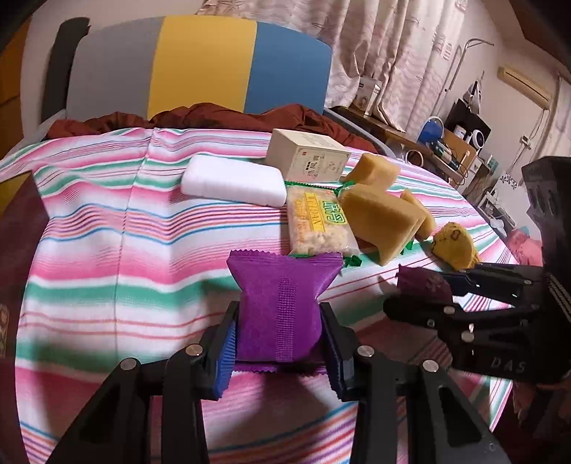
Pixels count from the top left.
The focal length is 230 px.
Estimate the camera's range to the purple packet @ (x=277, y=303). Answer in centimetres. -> Estimated at 9.7 cm.
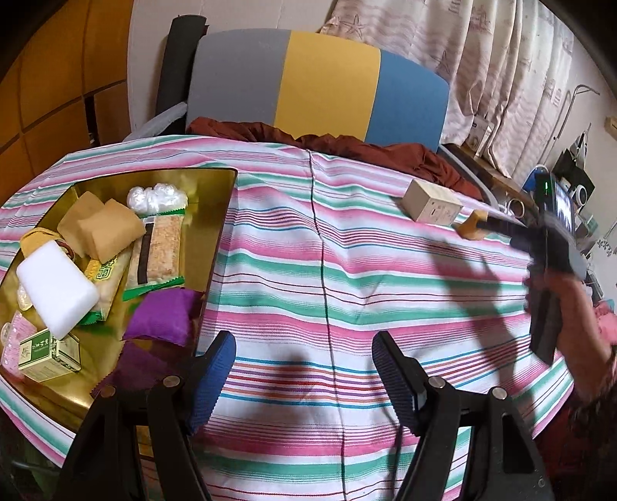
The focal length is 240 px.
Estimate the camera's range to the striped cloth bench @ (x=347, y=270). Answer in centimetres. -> Estimated at 24.8 cm.
